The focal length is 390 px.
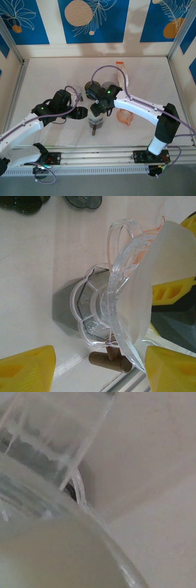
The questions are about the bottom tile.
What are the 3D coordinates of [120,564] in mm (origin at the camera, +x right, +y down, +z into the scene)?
(13, 45, 235)

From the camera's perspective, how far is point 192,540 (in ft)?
0.78

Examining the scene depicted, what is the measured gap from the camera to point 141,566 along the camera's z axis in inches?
9.44

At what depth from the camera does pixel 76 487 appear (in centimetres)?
22.5

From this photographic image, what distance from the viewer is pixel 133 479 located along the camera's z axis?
0.744 feet

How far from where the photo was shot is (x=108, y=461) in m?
0.22

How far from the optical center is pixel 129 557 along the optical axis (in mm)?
238

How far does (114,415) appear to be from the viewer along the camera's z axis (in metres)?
0.22

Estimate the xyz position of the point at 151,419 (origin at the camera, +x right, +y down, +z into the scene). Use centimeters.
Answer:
(3.0, -4.0, 21.9)

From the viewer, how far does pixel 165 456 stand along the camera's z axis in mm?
225

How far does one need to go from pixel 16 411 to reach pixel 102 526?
0.270 feet

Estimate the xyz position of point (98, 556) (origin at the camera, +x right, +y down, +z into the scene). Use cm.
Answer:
(0.0, 3.8, 22.6)

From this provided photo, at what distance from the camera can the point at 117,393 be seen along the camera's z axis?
8.45 inches
